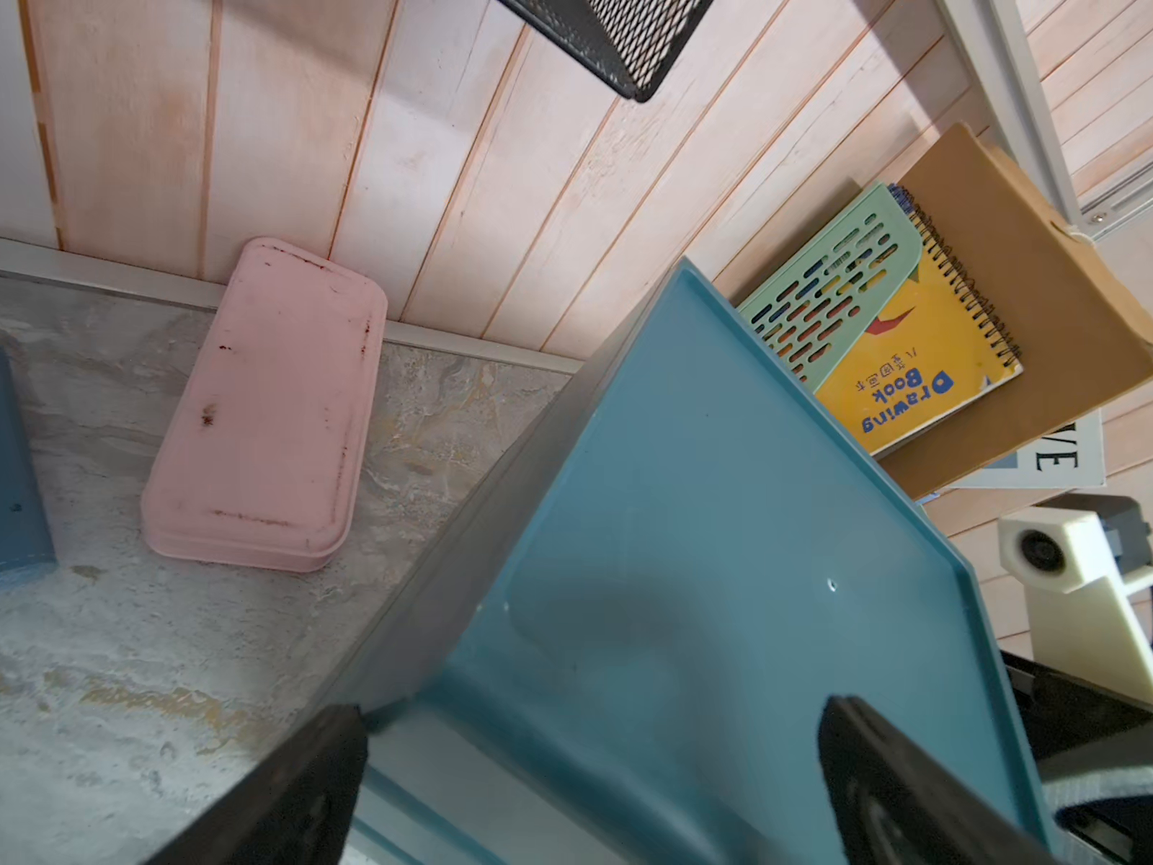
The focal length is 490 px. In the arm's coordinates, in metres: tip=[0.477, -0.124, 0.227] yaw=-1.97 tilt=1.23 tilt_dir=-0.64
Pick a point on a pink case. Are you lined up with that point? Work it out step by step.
Pink case: at (260, 458)
Where the gripper would land if lowered vertically: (592, 716)
Offset right in the picture ≈ -0.090 m
Offset up in the picture ≈ 0.134 m
Picture right, in the arm's axes = (cos(yaw), sin(yaw)) = (cos(-1.97), sin(-1.97)) = (-0.389, -0.921)
Picture up, in the arm's axes = (-sin(yaw), cos(yaw)) = (0.921, -0.389)
Move = offset right × picture right + offset up × picture up = -0.090 × (-0.389, -0.921) + 0.134 × (0.921, -0.389) = (0.158, 0.031) m
New position = tip + move = (0.477, -0.124) + (0.158, 0.031) = (0.635, -0.093) m
Distance to move = √(0.158² + 0.031²) = 0.161 m
Lined up (within 0.02 m)? 0.161 ≥ 0.02, so no
